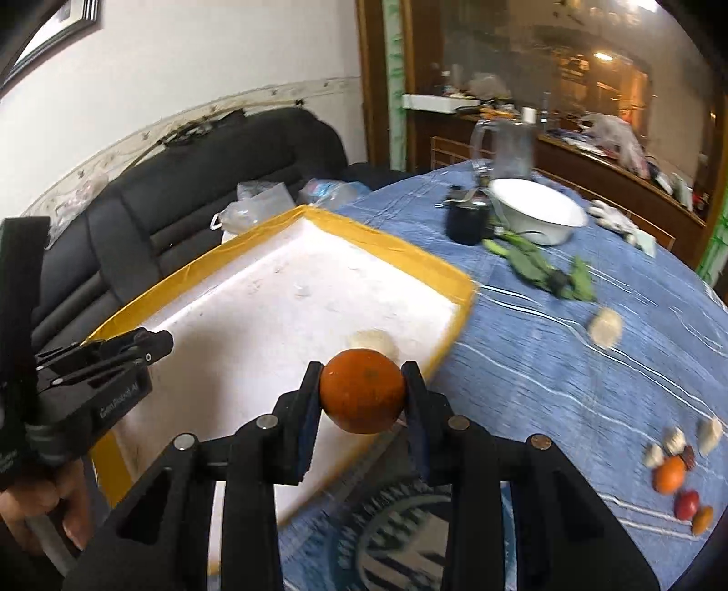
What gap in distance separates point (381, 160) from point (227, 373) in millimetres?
1259

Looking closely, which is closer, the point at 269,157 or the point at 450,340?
the point at 450,340

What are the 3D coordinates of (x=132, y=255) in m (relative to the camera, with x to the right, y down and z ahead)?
(-0.648, -0.126, 0.595)

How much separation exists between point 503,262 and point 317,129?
37.17 inches

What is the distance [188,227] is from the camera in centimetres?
70.2

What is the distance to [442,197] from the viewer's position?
382 millimetres

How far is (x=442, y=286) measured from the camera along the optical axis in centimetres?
22.6

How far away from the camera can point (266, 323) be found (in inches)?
8.81

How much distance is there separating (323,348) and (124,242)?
2.502ft

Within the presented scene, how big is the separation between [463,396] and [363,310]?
107mm

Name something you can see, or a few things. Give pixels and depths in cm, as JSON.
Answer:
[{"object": "round orange", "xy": [362, 397], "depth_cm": 9.3}, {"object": "blue checked bench", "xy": [568, 363], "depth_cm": 17.9}]

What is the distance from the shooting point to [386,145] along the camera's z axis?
45.91 inches

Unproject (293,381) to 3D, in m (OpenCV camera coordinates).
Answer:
(-0.047, 0.057, 0.187)

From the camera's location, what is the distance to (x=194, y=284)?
9.14 inches

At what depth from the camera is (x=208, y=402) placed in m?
0.171

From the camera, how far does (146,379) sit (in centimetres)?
10.7

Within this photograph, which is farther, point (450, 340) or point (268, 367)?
point (268, 367)

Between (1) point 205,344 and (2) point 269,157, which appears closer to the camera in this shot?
(1) point 205,344
